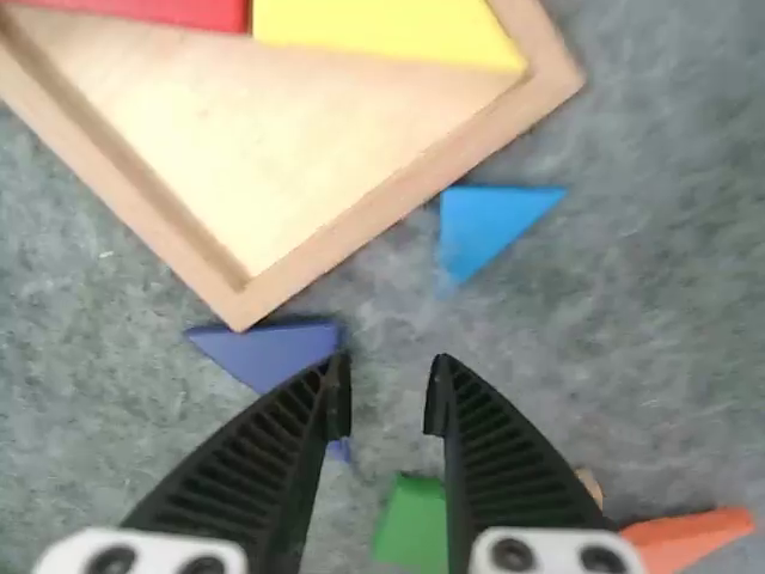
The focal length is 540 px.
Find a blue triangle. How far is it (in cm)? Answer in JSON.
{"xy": [483, 224], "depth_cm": 15.4}
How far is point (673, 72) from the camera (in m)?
0.148
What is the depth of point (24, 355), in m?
0.183
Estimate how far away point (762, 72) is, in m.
0.148
